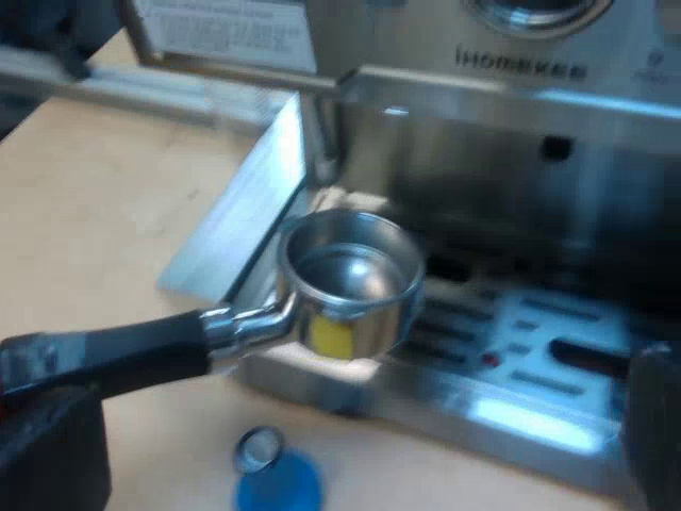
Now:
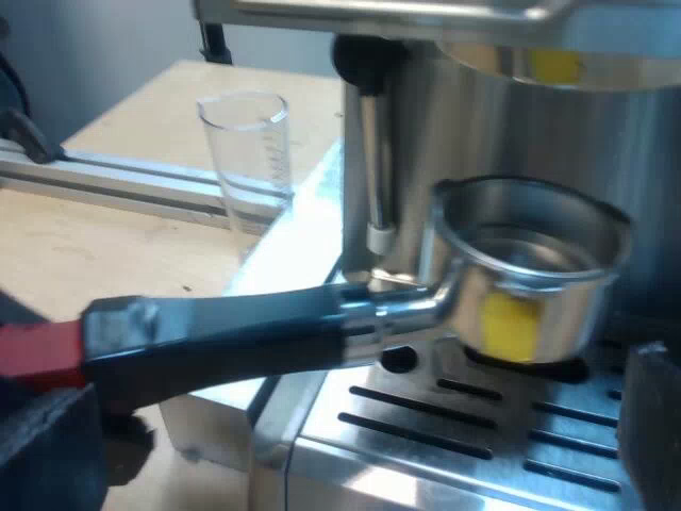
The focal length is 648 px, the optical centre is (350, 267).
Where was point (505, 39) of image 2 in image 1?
[317, 93]
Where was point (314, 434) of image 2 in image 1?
hidden
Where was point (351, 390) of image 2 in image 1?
hidden
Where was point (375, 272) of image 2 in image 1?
[330, 189]
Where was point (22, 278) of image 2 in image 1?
[68, 186]
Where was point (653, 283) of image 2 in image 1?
[533, 203]
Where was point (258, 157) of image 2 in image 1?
[238, 90]
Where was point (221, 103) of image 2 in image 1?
hidden
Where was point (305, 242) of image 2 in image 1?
[280, 161]
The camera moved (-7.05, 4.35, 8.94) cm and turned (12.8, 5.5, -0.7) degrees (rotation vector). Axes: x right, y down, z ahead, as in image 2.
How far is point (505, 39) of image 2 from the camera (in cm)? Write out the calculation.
In image 1: (317, 93)
Lens distortion: small
Corrected for the turn = (317, 93) rotated by (-12.8, -5.5, 0.7) degrees = (257, 240)
Parallax in x = 257 - 505 = -248 px
Pixels from centre = 257 - 350 = -93 px
Depth = (focal length * move right - pixels from centre * move ahead) / parallax = (648 * (-7.05) - (-93) * 8.94) / (-248) = (-4568.4 - (-831.42)) / (-248) = -3736.98 / (-248) = 15.1 cm
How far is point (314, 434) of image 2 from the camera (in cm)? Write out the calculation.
In image 1: hidden, so can't triangulate
Estimated depth ≈ 27.5 cm
